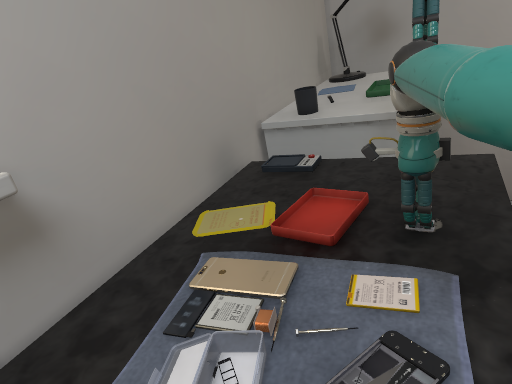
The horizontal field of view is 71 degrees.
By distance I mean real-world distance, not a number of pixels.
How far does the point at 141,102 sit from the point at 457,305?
63.1cm

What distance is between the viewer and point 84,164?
599mm

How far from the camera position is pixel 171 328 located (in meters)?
0.470

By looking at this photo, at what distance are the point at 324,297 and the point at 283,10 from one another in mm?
1190

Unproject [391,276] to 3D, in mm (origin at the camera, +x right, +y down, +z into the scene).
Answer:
(185, 116, 488)

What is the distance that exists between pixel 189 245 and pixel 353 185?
377 millimetres

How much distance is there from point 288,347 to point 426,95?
313 mm

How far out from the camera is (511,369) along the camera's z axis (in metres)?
0.339

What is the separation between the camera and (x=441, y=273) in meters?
0.474

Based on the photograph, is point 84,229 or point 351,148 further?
point 351,148

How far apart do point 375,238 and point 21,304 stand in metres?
0.543

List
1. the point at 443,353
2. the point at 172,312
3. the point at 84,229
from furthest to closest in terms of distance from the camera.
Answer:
1. the point at 84,229
2. the point at 172,312
3. the point at 443,353

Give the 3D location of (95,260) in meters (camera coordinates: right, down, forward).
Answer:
(-0.279, 0.119, 0.620)

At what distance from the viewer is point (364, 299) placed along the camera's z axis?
0.450 metres

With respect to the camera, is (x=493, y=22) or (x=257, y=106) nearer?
(x=257, y=106)

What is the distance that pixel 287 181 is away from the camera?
0.881 m

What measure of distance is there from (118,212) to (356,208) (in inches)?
17.23

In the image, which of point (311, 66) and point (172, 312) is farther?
point (311, 66)

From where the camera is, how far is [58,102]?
1.827 ft

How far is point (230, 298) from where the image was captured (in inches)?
19.74

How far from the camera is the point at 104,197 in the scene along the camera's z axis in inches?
25.00

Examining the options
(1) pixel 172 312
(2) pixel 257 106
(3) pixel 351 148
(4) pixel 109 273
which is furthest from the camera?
(2) pixel 257 106

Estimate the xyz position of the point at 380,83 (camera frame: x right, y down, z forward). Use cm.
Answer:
(46.1, -40.2, 132.1)
